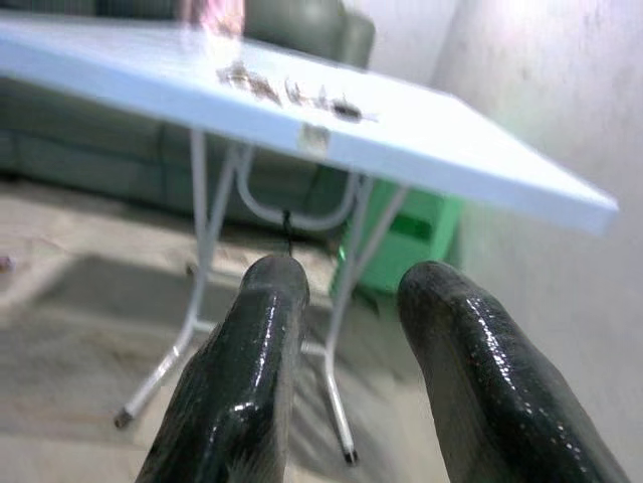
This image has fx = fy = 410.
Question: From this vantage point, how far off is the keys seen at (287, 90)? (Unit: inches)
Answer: Roughly 21.7 in.

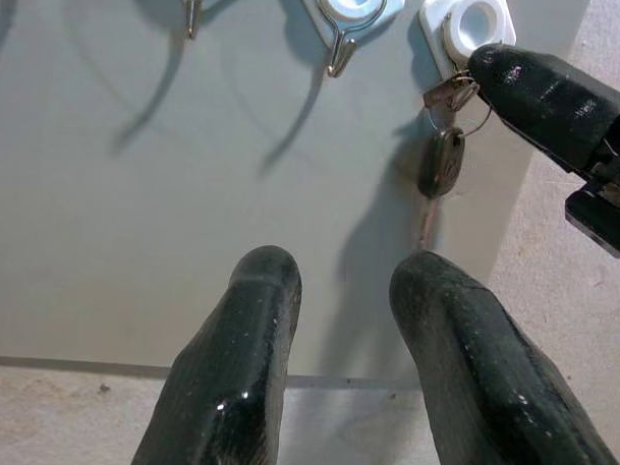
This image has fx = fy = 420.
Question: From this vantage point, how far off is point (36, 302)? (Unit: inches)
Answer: Roughly 7.3 in.

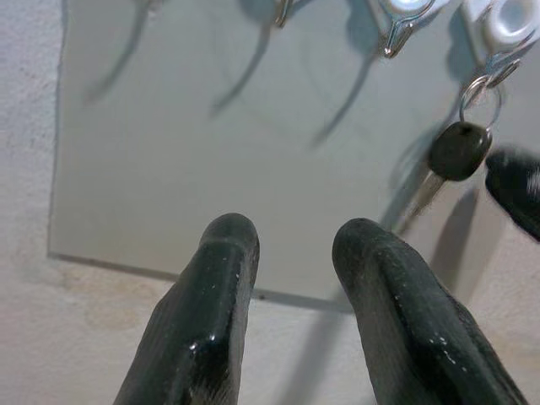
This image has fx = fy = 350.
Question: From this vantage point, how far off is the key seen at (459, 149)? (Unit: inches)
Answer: Roughly 7.9 in.

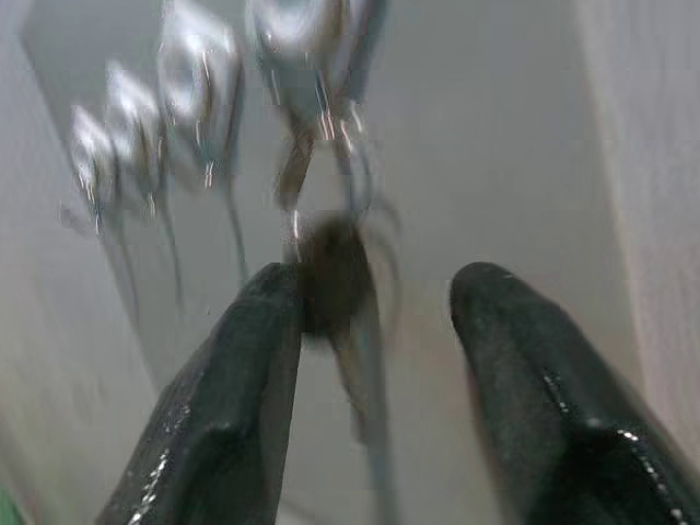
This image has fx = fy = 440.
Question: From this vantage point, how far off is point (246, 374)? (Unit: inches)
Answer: Roughly 2.5 in.

